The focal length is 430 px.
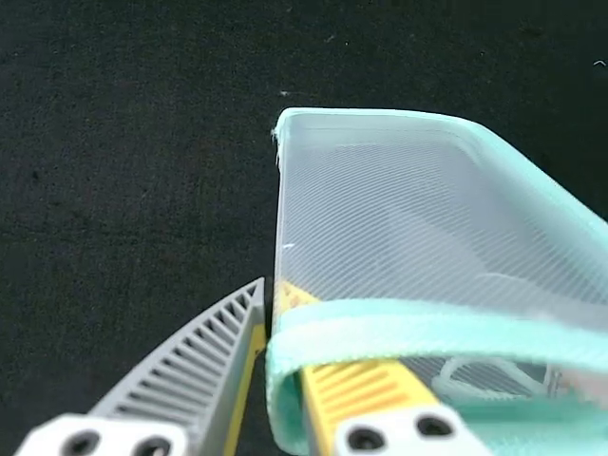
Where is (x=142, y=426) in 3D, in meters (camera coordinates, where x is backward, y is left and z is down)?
(-0.073, 0.025, 0.034)

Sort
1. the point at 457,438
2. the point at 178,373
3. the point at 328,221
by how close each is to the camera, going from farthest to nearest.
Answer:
the point at 328,221 > the point at 178,373 > the point at 457,438

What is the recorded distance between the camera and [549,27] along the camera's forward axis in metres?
0.290

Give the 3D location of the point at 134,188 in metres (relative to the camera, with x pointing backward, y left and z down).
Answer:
(-0.256, 0.094, -0.020)

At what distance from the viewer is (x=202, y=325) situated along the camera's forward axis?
4.17 inches

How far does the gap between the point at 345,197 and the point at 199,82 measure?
5.15 inches

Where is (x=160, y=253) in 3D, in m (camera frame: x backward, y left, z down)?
(-0.244, 0.075, 0.017)

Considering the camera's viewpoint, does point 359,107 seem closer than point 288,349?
No

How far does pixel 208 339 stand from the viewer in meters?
0.102

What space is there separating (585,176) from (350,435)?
9.93 inches

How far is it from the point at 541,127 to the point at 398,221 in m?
0.127

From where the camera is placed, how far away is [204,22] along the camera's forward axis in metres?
0.294

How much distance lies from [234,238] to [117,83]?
132mm

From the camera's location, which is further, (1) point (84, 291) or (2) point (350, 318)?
(1) point (84, 291)

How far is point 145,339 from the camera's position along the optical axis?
9.01 inches

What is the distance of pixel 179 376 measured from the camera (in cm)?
9.0

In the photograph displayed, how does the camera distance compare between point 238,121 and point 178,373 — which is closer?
point 178,373

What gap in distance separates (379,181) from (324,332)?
0.461ft

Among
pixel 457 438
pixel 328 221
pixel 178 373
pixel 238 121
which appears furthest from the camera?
pixel 238 121

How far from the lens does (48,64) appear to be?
28.5 cm

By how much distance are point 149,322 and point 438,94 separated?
0.219 metres

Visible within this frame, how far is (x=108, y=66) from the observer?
283mm

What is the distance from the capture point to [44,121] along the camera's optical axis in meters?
0.271
